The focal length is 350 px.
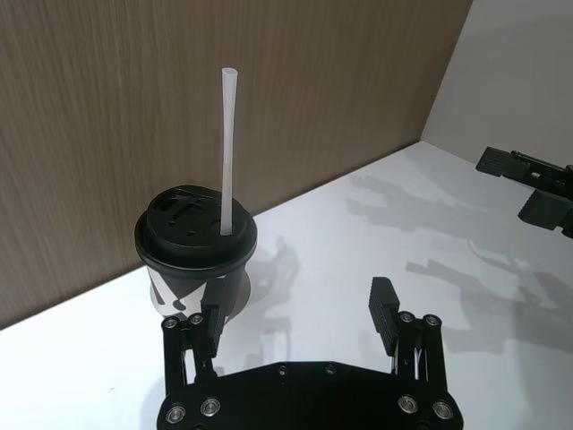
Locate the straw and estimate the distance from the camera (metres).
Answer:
(228, 152), 0.203 metres

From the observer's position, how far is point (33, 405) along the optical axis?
0.241 meters

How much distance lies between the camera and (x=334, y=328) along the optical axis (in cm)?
32.8

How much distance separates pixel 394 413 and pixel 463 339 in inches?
10.56

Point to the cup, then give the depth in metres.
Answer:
(192, 245), 0.235 metres

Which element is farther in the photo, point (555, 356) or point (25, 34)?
point (555, 356)

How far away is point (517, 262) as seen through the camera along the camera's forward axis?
0.458 m

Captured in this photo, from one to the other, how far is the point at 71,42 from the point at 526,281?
514 mm

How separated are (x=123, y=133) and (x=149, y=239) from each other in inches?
3.53

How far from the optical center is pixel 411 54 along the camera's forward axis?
1.733 ft

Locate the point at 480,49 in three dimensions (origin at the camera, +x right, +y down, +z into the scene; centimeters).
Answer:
(34.1, -29.2, 61.1)

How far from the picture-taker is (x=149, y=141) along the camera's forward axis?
29.0 cm

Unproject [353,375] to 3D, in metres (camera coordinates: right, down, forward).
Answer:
(0.025, 0.059, 0.131)

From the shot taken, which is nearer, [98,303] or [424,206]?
[98,303]

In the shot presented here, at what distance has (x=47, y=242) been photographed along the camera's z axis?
10.65 inches

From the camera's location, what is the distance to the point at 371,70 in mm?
472

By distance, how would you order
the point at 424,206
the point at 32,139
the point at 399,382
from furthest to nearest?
the point at 424,206 > the point at 32,139 > the point at 399,382

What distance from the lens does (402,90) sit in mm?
569

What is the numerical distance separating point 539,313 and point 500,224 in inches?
7.03
